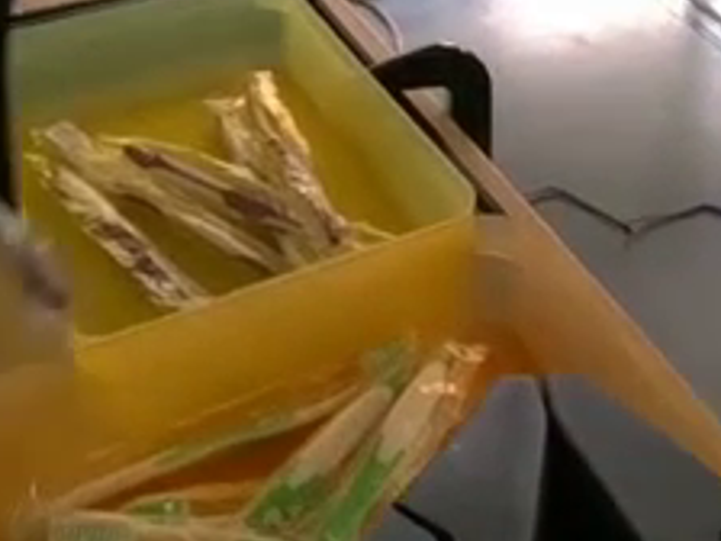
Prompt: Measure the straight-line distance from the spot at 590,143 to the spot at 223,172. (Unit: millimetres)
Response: 1542mm

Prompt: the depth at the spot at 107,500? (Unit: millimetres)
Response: 416mm

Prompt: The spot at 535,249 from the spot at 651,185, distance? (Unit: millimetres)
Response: 1523mm

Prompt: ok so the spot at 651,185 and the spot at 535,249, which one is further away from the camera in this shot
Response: the spot at 651,185

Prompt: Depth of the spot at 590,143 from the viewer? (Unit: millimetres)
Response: 1996mm

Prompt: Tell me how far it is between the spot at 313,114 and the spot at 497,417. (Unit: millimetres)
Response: 527mm

